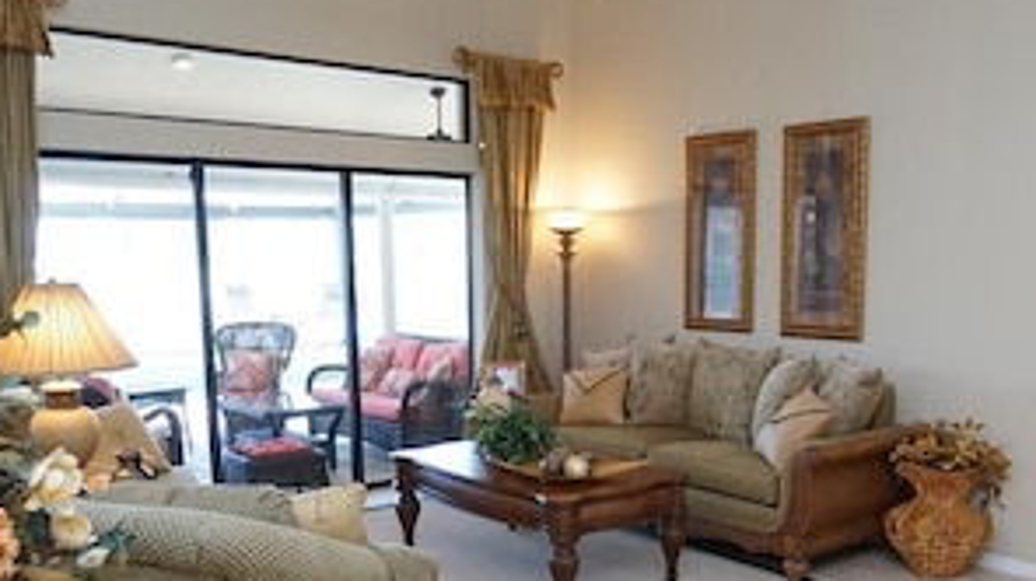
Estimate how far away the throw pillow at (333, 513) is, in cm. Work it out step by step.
Opposite edges: (292, 513), (365, 513)
Real size ~ 20.0 cm
Size in the image = 365 - 292 = 73 px
Focal length ~ 1030 px
Depth = focal length * real size / size in the image = 1030 * 20.0 / 73 = 282.2 cm
